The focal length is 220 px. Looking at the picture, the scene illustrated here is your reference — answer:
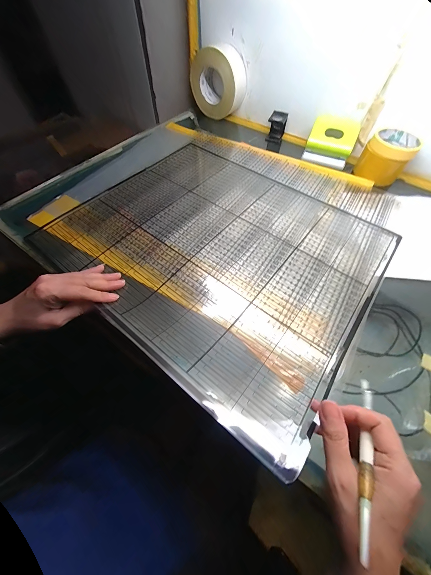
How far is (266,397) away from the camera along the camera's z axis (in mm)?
239

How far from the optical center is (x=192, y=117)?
2.288 ft

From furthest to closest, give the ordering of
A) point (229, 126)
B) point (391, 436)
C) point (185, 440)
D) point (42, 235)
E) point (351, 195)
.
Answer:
point (229, 126)
point (351, 195)
point (42, 235)
point (185, 440)
point (391, 436)

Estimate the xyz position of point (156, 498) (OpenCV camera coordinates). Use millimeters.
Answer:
(-84, 303, 322)

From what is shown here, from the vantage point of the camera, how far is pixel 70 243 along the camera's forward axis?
395 mm

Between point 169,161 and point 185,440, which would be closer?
point 185,440

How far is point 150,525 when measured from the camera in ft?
0.997

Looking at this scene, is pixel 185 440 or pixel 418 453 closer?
pixel 418 453

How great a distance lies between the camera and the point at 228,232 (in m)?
0.403

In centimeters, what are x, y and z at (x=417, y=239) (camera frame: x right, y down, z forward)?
(36.6, -8.7, 40.6)

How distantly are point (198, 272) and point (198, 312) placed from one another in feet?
0.230

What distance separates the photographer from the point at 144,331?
288 millimetres

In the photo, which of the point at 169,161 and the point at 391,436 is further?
the point at 169,161

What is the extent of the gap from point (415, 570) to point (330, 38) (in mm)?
917

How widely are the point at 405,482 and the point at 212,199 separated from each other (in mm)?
458

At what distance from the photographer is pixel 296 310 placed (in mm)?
320

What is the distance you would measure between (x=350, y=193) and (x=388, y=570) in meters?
0.532

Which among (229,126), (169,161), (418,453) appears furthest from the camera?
(229,126)

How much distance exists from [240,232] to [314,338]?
0.706ft

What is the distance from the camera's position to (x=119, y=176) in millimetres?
508

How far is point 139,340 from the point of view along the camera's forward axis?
0.282 metres

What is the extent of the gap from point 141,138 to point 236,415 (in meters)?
0.673

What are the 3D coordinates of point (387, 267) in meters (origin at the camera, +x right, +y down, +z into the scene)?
(0.280, -0.033, 0.365)
